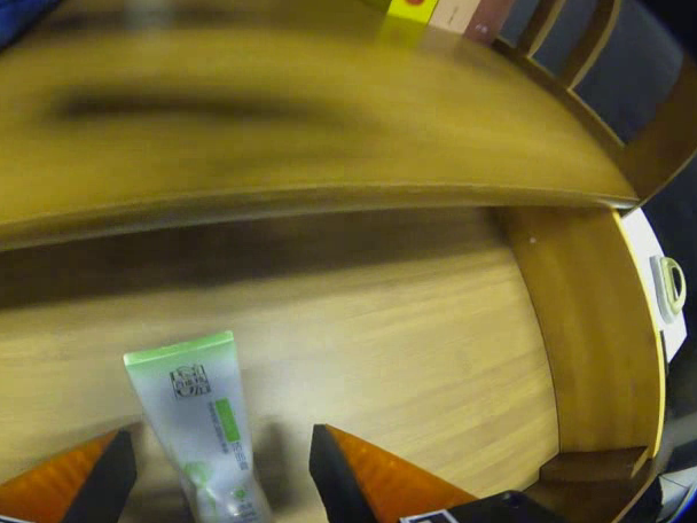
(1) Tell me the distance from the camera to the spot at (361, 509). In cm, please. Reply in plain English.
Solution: The camera is separated from the spot at (361, 509) by 8.3 centimetres.
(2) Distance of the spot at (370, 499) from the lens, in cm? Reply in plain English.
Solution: The distance between the lens and the spot at (370, 499) is 8.8 centimetres.
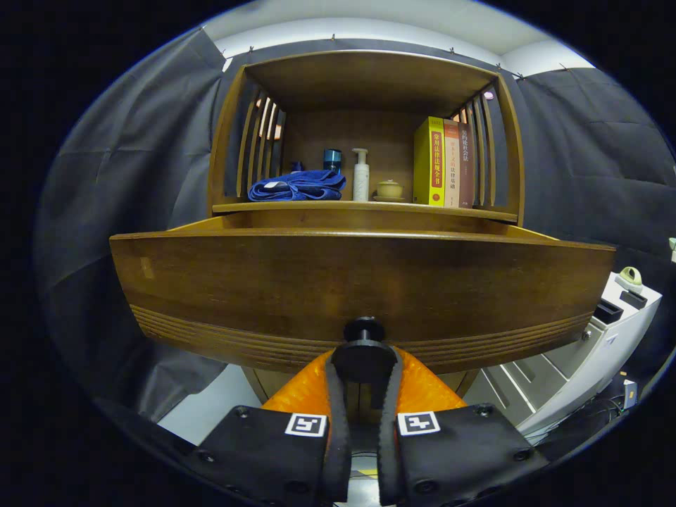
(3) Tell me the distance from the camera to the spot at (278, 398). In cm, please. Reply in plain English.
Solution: The camera is separated from the spot at (278, 398) by 7.7 centimetres.
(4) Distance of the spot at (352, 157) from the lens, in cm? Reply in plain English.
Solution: The distance between the lens and the spot at (352, 157) is 76.4 centimetres.
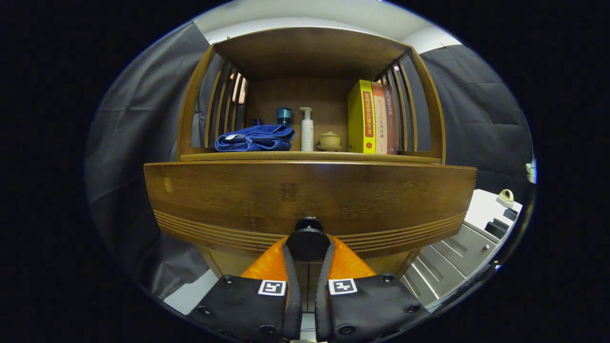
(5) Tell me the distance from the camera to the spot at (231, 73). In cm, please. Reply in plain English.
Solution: The camera is separated from the spot at (231, 73) by 42.5 centimetres.
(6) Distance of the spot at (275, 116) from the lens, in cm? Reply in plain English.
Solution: The distance between the lens and the spot at (275, 116) is 69.2 centimetres.
